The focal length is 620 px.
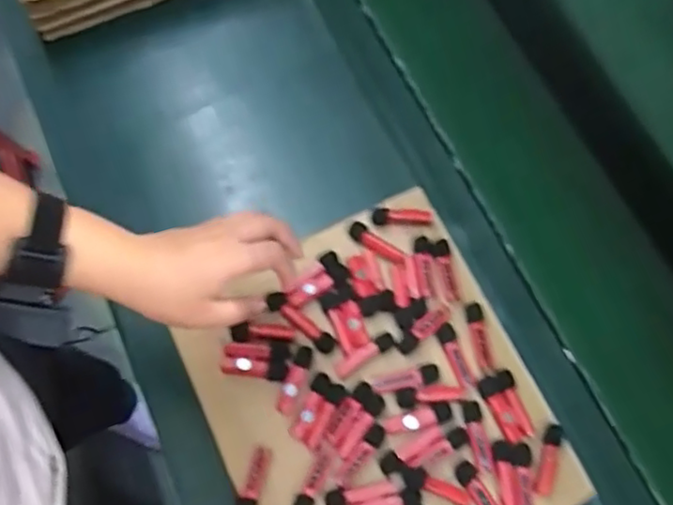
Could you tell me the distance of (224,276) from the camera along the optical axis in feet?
1.529

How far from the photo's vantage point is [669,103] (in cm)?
108.3

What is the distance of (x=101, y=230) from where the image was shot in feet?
1.456

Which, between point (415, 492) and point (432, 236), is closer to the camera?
point (415, 492)

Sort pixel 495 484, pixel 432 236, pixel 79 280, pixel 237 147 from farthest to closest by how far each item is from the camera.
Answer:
1. pixel 237 147
2. pixel 432 236
3. pixel 495 484
4. pixel 79 280

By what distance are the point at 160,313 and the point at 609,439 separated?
18.35 inches

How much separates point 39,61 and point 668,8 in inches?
36.58

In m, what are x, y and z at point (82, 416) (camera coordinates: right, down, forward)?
(-0.422, 0.273, 1.068)

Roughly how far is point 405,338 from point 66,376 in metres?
0.661

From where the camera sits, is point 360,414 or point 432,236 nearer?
point 360,414

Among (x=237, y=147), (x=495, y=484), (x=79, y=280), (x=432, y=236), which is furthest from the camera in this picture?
(x=237, y=147)

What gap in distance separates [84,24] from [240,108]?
0.717 feet

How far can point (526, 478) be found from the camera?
559 millimetres

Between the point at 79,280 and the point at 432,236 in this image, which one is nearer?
the point at 79,280

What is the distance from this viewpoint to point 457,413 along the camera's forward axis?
58.7cm

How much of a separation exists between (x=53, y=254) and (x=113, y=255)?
37 mm

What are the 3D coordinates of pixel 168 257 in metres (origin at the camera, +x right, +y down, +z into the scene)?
(-0.120, 0.004, 0.457)

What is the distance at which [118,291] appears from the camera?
0.444m

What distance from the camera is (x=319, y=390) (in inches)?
23.50

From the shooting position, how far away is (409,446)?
575 millimetres

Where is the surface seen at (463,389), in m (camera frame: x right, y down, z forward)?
(0.122, 0.131, 0.590)

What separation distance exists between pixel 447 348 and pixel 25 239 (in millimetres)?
374

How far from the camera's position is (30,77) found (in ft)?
2.379
